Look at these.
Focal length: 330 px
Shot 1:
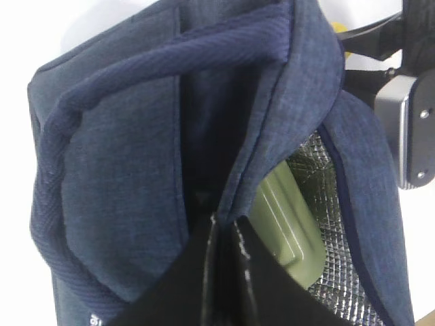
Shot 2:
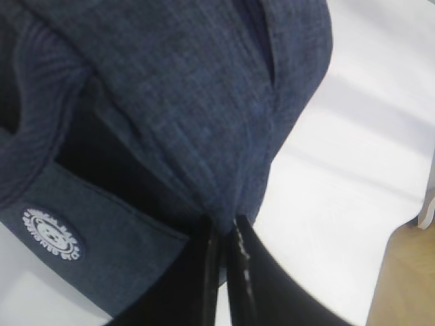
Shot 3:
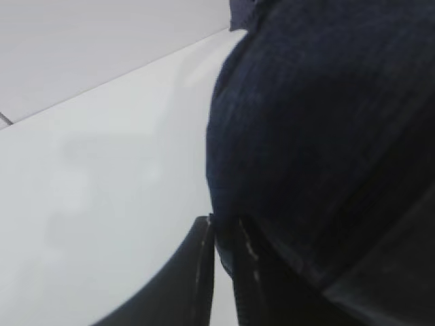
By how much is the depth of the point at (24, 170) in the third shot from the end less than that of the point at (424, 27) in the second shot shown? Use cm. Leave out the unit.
30.1
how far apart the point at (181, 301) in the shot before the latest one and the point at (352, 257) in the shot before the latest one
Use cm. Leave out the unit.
23.7
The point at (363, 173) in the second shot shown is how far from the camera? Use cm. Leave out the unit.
31.8
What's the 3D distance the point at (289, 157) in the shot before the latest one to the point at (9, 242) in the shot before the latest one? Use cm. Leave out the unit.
22.1
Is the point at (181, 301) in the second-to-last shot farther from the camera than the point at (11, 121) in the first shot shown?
Nope
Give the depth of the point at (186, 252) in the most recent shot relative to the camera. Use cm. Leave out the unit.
9.7
